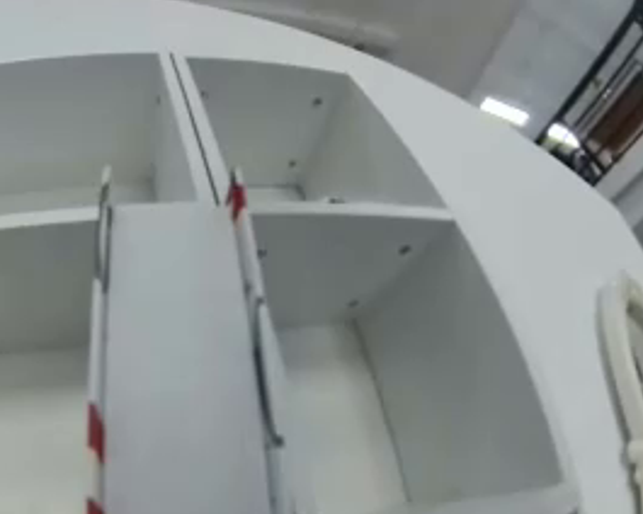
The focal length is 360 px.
[request] For the log: distance between the spot at (151, 32) and the spot at (107, 44)?
Options: 40.8 centimetres | 18.9 centimetres
[reply] 18.9 centimetres
[request] Which one is farther, camera-wise: the spot at (175, 61) or the spot at (316, 149)?
Options: the spot at (316, 149) | the spot at (175, 61)
[reply] the spot at (316, 149)
[request] Between the spot at (144, 289) and the spot at (151, 32), how much farther out is the latter?
Options: 64.8 centimetres | 269.1 centimetres | 104.2 centimetres | 167.4 centimetres
[reply] 104.2 centimetres
[request] Determine the distance from the spot at (316, 149) to the spot at (241, 335).
Options: 64.8 centimetres | 129.6 centimetres | 259.5 centimetres
[reply] 64.8 centimetres
